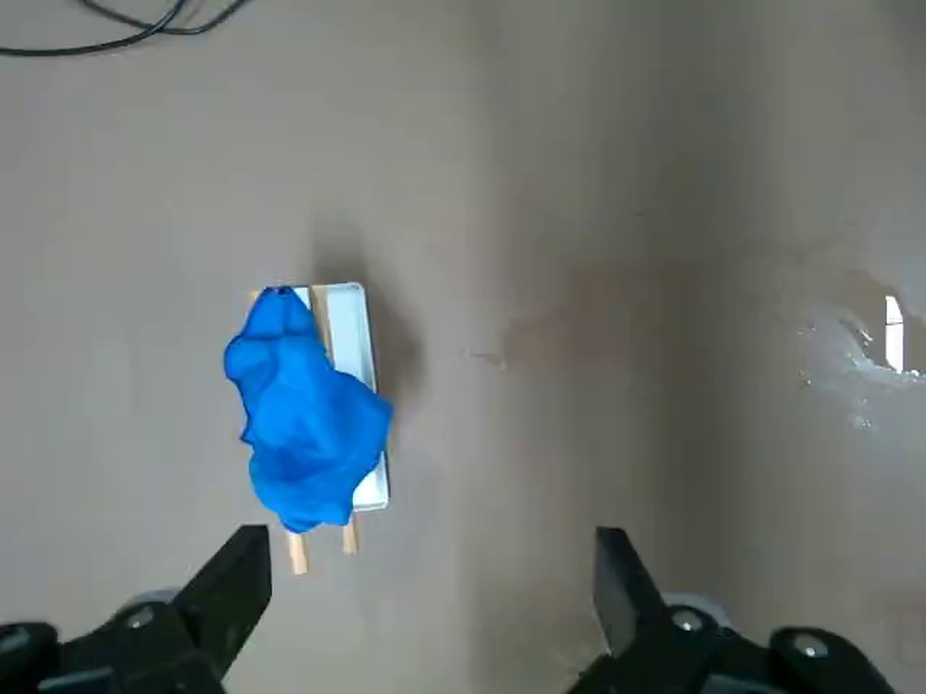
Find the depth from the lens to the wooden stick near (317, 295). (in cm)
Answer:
47.2
